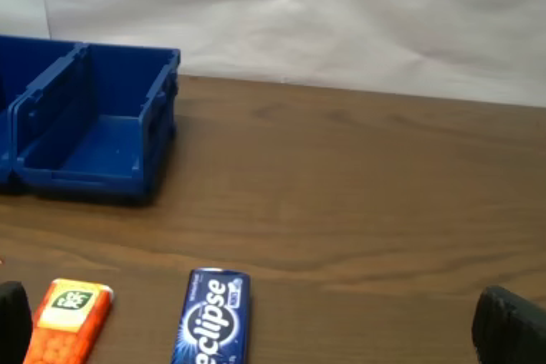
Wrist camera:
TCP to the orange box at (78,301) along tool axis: 12 centimetres
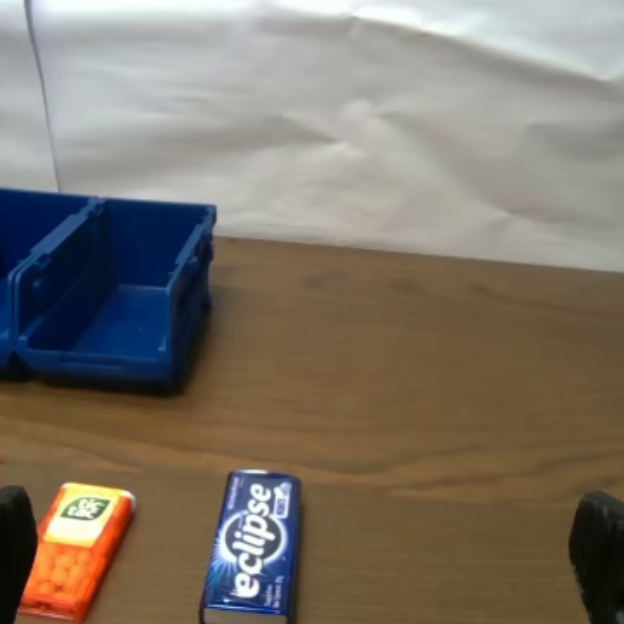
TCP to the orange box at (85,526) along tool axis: 12 centimetres
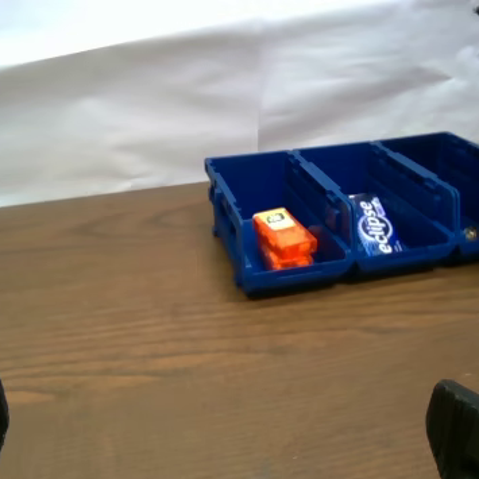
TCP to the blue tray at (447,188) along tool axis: 31 centimetres
